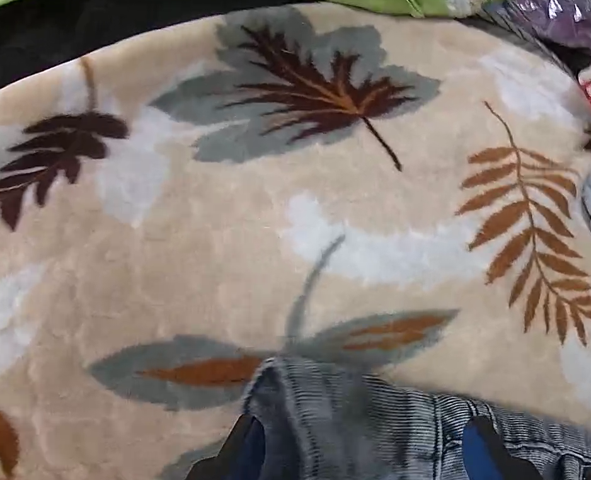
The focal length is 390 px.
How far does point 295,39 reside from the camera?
0.725 feet

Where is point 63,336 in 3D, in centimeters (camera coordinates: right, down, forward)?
(-10.4, 3.5, 14.6)

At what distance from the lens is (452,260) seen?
0.188 meters

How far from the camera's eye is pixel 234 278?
0.170 metres

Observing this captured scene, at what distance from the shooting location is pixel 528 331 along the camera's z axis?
0.177 meters

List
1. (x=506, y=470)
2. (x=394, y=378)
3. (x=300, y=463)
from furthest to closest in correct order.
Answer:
(x=394, y=378) → (x=300, y=463) → (x=506, y=470)

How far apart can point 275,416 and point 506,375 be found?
116 millimetres

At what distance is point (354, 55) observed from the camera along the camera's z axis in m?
0.241

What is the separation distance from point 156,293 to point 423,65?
229mm

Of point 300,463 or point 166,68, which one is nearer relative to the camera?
point 300,463

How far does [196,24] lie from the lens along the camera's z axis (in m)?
0.186

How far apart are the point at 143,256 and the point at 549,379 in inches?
8.58

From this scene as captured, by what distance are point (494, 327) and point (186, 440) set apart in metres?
0.155

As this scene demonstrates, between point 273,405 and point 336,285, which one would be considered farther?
point 336,285

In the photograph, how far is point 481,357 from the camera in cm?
16.5

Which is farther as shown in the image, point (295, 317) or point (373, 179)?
point (373, 179)

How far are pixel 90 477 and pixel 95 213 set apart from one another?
12.0 centimetres

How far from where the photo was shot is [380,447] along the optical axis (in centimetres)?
13.6

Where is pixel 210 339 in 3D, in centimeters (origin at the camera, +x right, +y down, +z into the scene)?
(-3.7, 4.0, 15.6)

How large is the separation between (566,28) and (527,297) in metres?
0.326

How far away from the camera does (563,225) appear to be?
22.0cm

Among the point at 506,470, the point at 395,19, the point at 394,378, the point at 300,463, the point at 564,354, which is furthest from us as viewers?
the point at 395,19

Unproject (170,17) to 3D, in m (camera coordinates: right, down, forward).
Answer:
(-0.074, -0.128, 0.185)
